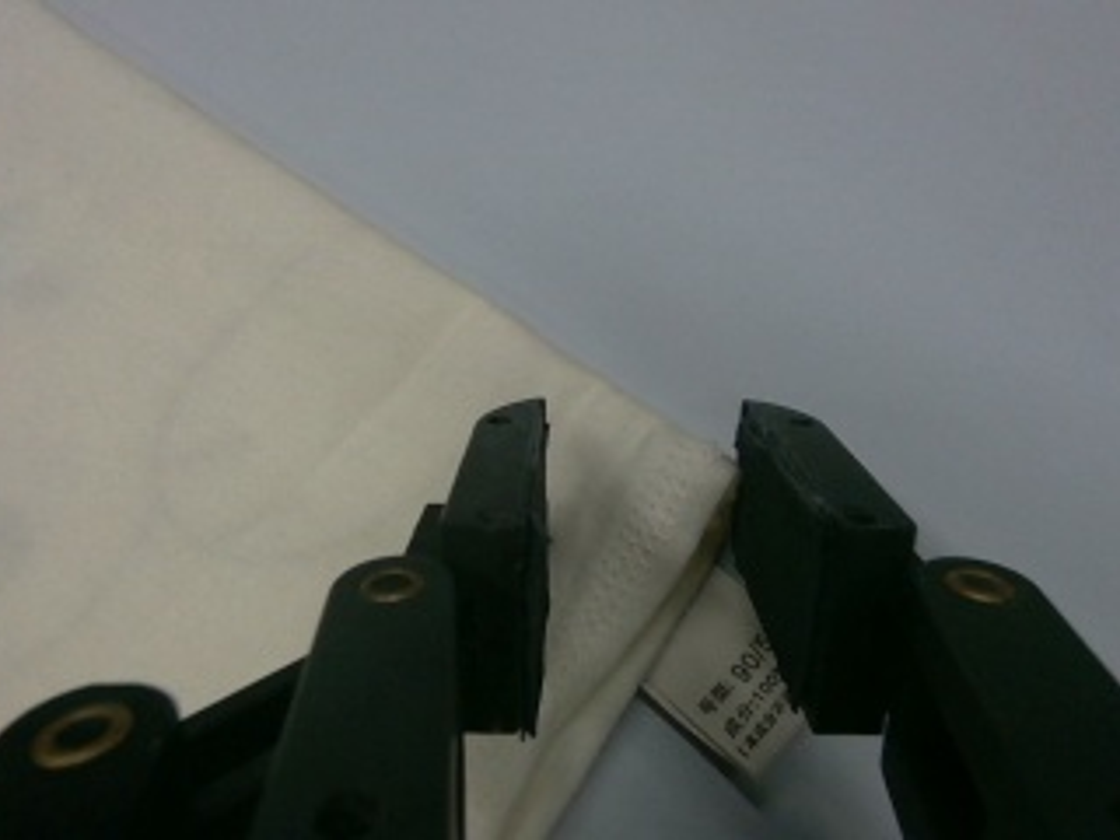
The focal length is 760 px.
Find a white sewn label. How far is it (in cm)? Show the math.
Location: (719, 691)
Edge pixels: (680, 627), (795, 734)
Apparent span = √((795 - 680)² + (734 - 627)²) = 157 px
Real span ≈ 2.0 cm
Depth = focal length × real span / apparent span = 760 × 2.0 / 157 = 9.7 cm
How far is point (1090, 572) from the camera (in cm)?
10.8
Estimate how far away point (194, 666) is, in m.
0.110
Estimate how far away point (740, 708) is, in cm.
10.3
